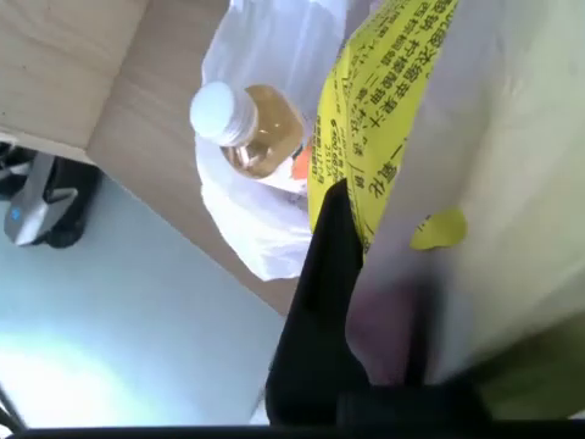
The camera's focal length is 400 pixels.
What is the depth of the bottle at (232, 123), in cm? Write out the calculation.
Actual size: about 8.4 cm
Edges: (190, 111), (304, 145)
Apparent size = sqrt((304 - 190)^2 + (145 - 111)^2) = 119 px
Distance from the camera = focal length * actual size / apparent size = 400 * 8.4 / 119 = 28.2 cm
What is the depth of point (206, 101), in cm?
25.1
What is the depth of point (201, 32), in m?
0.521
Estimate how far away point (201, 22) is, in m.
0.525
